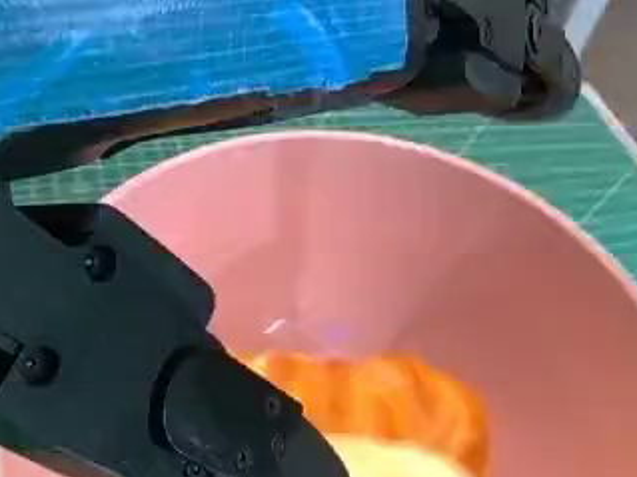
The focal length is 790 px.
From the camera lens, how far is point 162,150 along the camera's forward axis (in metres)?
0.369

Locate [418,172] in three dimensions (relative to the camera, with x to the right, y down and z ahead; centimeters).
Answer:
(3.5, -2.3, 26.9)

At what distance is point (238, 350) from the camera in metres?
0.278

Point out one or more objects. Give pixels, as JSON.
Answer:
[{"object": "bowl", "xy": [592, 348]}]

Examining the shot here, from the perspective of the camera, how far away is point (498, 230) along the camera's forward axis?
10.68 inches

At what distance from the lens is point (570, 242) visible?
258 mm

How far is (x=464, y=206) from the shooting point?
27.2 centimetres

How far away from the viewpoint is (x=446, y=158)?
26.6 cm

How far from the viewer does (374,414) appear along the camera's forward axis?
237 millimetres

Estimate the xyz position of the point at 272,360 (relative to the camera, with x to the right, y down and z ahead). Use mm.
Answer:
(-13, 37, 244)

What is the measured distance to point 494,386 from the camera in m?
0.278
